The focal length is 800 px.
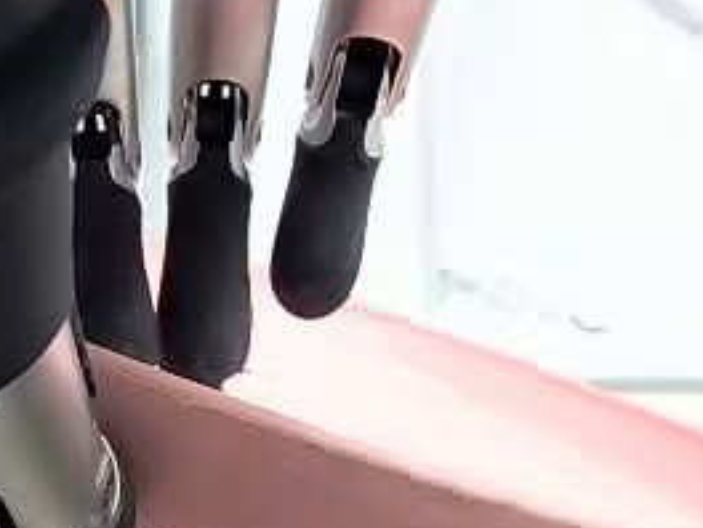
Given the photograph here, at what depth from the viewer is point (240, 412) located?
4.16 inches

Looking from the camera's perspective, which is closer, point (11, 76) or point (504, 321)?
point (11, 76)

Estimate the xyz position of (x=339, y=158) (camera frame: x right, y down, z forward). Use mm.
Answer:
(-2, -18, 144)

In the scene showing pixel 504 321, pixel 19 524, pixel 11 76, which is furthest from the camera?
pixel 504 321

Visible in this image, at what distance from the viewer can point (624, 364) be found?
444 mm

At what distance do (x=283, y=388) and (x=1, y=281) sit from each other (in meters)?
0.182

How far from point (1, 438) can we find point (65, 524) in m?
0.019

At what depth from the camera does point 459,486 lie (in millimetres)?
106

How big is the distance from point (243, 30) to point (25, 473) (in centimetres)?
8.9

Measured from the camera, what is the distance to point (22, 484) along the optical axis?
0.267ft

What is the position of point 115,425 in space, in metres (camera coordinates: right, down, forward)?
(-0.032, 0.022, 0.106)

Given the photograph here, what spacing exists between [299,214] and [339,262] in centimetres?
1.2

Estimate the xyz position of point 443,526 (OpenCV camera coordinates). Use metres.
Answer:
(0.011, 0.033, 0.105)

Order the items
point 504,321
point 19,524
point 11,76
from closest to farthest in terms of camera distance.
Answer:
point 11,76, point 19,524, point 504,321

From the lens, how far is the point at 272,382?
0.795 feet

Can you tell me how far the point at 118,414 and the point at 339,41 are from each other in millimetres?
69

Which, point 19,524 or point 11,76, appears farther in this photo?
point 19,524

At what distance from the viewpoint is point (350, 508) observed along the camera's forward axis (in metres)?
0.105

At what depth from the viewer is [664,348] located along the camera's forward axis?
44.3 cm

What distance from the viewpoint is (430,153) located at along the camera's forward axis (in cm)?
46.0

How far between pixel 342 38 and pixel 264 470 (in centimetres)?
6.9

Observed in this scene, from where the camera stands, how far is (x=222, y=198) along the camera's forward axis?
15.0 cm
